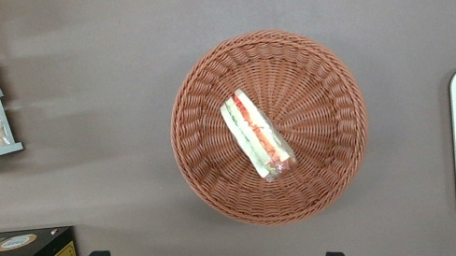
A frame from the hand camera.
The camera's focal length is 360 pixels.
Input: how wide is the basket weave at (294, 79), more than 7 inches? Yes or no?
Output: Yes
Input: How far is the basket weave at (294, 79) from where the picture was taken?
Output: About 573 millimetres
